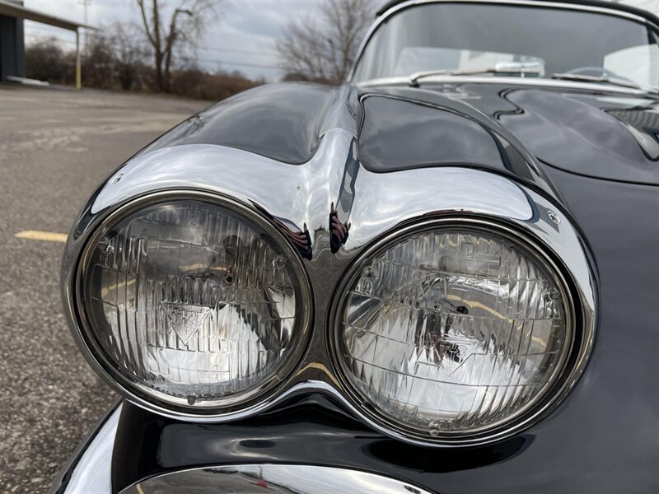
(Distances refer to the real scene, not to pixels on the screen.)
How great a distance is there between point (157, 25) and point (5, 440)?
1184 inches

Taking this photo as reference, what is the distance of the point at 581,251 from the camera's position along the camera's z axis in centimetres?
78

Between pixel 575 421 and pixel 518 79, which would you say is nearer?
pixel 575 421

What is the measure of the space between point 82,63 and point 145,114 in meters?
16.9

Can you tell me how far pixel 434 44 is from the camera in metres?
2.38

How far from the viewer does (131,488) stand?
874mm

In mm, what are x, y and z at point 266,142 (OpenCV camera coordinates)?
(-111, -184, 941)

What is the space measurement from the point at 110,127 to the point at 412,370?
10764 mm

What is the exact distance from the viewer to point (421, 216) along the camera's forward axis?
0.76 metres

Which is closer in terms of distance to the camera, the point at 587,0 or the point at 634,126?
the point at 634,126

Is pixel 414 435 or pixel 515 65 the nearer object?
pixel 414 435

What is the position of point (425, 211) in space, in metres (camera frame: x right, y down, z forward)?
(0.14, -0.05, 0.76)

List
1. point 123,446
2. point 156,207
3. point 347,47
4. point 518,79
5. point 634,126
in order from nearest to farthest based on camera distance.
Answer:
point 156,207, point 123,446, point 634,126, point 518,79, point 347,47

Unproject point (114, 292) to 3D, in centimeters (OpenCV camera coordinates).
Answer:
(-33, 7, 83)

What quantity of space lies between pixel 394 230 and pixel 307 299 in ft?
0.56

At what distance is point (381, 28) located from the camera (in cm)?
252

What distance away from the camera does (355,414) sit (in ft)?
2.80

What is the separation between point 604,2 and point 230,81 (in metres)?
29.9

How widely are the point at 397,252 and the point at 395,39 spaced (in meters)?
1.90

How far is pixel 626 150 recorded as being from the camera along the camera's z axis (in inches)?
46.1

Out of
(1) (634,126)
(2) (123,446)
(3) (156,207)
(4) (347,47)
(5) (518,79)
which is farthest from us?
(4) (347,47)

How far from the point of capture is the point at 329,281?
2.65 feet

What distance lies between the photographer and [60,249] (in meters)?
3.24
